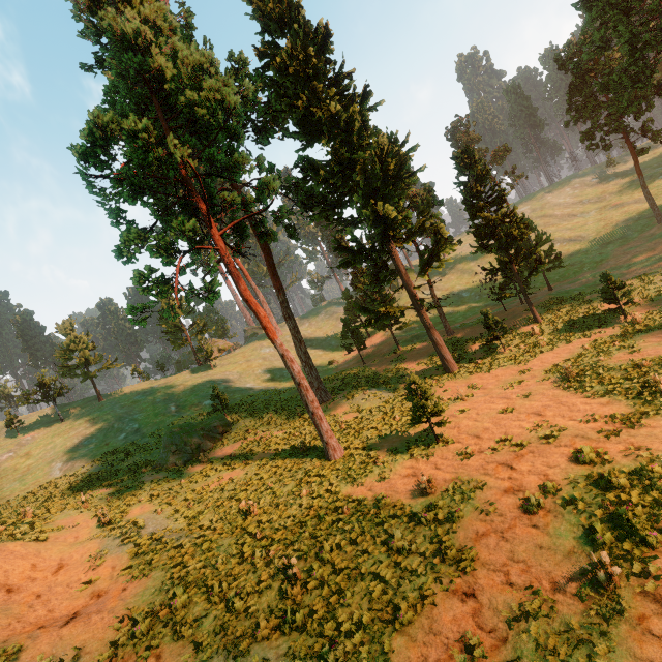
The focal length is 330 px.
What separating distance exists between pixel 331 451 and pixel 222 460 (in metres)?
9.08

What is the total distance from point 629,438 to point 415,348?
2502 centimetres

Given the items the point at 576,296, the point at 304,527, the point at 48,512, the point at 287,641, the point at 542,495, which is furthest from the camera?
the point at 576,296

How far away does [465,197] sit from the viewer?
28.5 metres

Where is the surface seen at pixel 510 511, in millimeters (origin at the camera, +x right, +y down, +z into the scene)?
(5701, 5734, 10516)

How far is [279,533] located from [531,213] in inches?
3033

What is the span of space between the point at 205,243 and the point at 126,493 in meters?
46.1

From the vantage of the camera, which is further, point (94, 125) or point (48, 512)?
point (48, 512)

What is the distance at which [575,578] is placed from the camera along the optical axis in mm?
7727

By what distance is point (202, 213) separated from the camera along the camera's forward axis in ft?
61.2

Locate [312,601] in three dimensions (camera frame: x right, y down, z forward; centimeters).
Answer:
(-51, 769, 941)

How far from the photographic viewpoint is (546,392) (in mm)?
17203

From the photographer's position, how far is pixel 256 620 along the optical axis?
9211 mm

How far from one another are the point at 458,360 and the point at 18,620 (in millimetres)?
27839

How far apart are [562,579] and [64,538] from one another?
20290 millimetres

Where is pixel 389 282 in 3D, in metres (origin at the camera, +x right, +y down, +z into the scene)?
(4.84, -3.99, 27.44)

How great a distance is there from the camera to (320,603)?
9227 mm

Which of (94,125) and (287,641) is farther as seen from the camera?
(94,125)

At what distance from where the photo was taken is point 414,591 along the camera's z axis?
29.3 ft

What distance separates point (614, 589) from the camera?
7.12 metres

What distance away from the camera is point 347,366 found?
1694 inches

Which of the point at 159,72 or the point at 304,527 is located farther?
the point at 159,72

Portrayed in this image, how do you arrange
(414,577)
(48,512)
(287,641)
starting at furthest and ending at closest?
(48,512) > (414,577) > (287,641)
